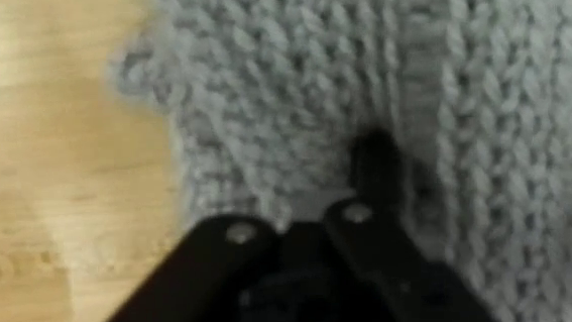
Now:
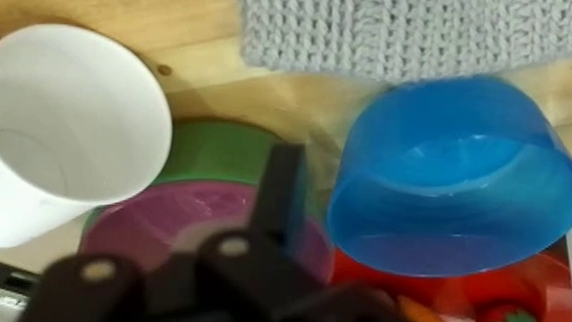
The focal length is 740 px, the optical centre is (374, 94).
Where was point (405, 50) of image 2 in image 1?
out of view
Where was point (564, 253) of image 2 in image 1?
out of view
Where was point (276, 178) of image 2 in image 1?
on the gripper
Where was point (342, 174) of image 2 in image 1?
out of view
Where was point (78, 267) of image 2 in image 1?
on the gripper
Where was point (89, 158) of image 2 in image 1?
out of view
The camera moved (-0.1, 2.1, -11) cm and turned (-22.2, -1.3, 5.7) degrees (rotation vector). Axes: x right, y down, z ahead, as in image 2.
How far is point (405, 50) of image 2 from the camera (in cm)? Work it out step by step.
In image 1: out of view, so can't triangulate
Estimated depth ≈ 28.9 cm
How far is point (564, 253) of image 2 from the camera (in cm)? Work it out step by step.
In image 1: out of view, so can't triangulate
Estimated depth ≈ 46.6 cm
